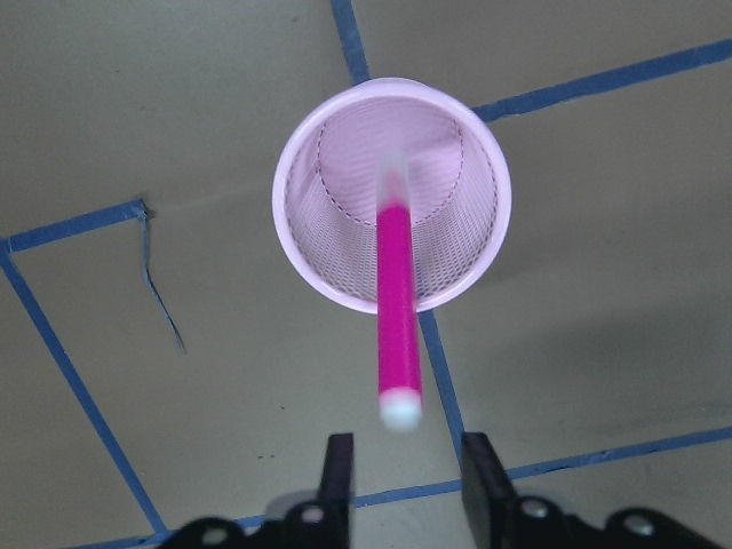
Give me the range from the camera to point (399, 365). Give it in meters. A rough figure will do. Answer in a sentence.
The depth is 0.15 m.
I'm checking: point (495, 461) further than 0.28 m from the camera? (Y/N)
N.
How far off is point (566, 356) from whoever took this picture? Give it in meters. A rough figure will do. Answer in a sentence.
That's 0.33 m.
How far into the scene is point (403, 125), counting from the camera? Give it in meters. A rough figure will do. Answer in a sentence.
It's roughly 0.27 m from the lens.
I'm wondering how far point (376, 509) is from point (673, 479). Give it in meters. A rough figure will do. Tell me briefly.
Roughly 0.21 m.
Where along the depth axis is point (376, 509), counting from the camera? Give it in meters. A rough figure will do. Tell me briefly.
About 0.39 m from the camera.
